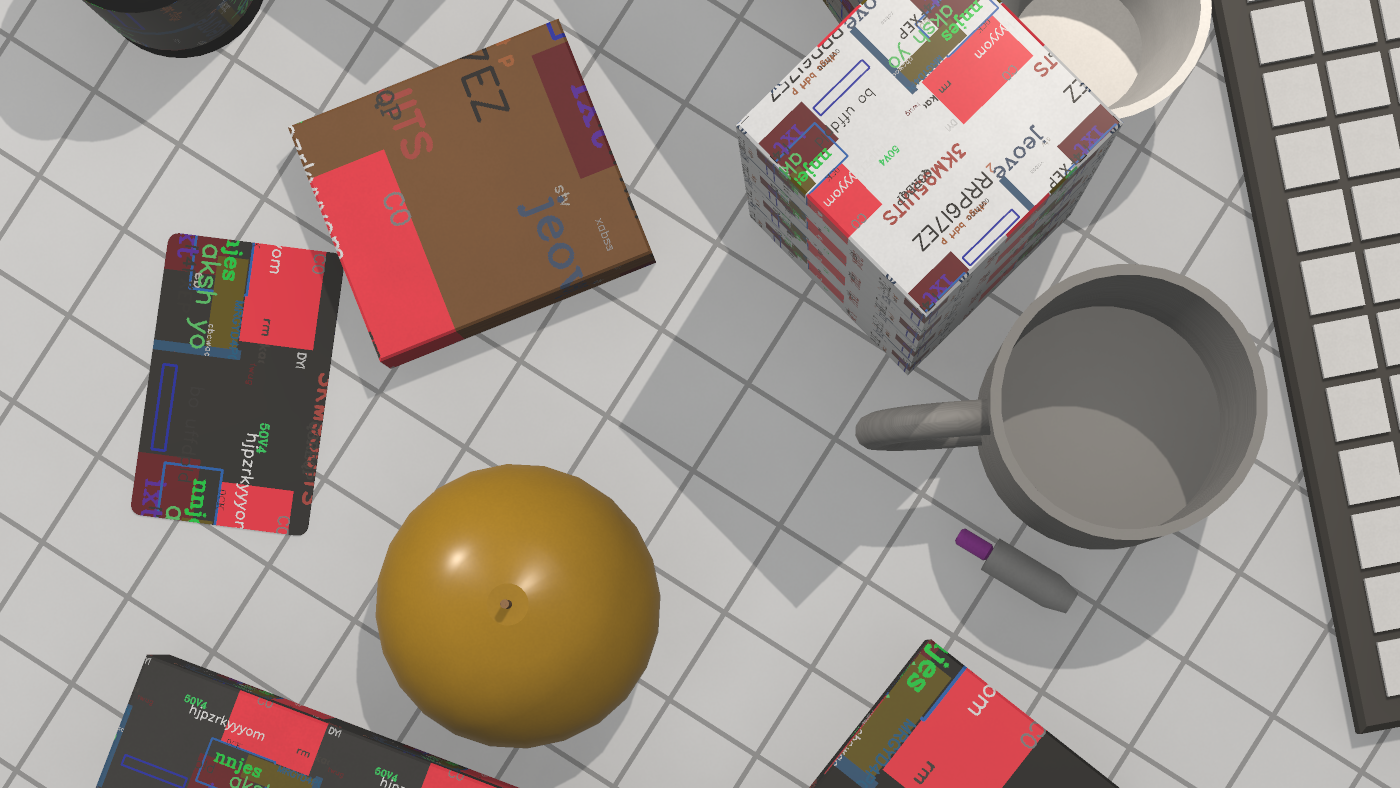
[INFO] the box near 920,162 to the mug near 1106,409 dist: 8.2 inches.
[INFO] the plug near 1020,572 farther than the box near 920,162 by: 7.0 inches.
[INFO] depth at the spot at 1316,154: 43.3 inches.
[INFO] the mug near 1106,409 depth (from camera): 43.7 inches.
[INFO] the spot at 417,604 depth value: 41.3 inches.
